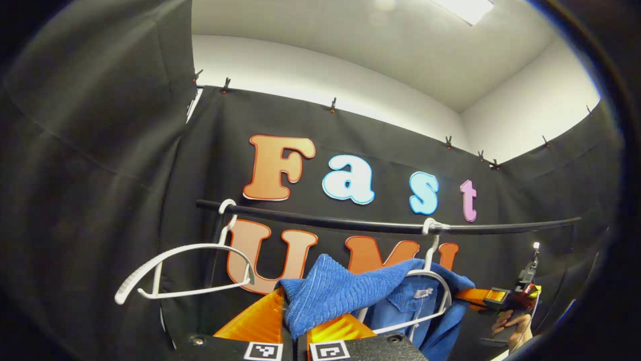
Q: What's the range from the camera to the spot at (191, 264)?
A: The depth is 62.4 cm.
Q: Next: depth of the spot at (412, 77) minus depth of the spot at (356, 143).
A: Roughly 126.0 cm farther from the camera.
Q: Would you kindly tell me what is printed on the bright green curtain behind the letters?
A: The curtain behind the letters is black rather than bright green, and no print is visible on it.
Q: Tell me the distance from the camera to the spot at (310, 308).
A: Close to 9.6 cm.
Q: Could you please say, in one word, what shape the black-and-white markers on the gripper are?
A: Square
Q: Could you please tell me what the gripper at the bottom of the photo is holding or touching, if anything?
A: The gripper is holding a piece of blue fabric that looks like a garment.
Q: Relative to the camera, is the spot at (455, 158) nearer than the black metal rail at (375, 224)? Yes or no?
A: No.
